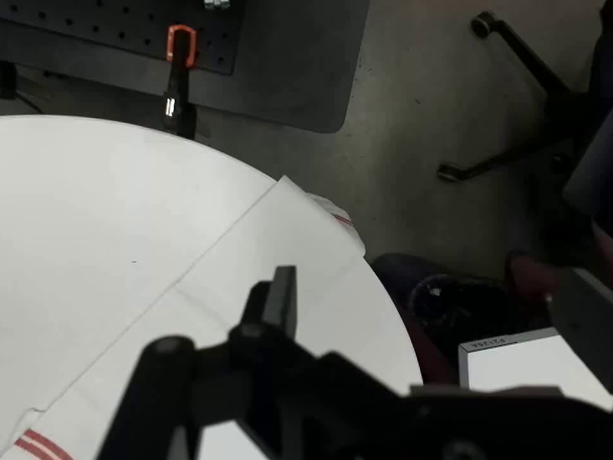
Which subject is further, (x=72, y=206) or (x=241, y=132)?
(x=241, y=132)

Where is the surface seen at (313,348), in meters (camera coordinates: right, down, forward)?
(0.009, 0.152, 0.601)

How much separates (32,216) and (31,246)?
3.3 centimetres

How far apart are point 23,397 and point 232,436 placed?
0.800ft

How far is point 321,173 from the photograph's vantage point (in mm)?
1350

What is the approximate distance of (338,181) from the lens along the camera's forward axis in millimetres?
1358

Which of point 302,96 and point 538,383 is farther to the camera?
point 538,383

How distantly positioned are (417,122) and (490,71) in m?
0.275

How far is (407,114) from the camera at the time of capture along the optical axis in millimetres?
1352

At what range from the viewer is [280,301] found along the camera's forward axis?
13.2cm

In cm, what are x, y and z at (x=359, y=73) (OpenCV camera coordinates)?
(15.1, -44.3, 131.7)

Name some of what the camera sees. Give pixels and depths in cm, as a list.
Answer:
- cloth (200, 313): 57.1 cm

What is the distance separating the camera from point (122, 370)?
0.569 m

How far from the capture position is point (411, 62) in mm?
1335

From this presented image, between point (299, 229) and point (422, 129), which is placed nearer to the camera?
point (299, 229)

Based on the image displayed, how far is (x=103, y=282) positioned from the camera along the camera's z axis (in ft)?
1.808

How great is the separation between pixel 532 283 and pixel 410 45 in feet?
2.433

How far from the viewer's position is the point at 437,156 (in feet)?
4.539
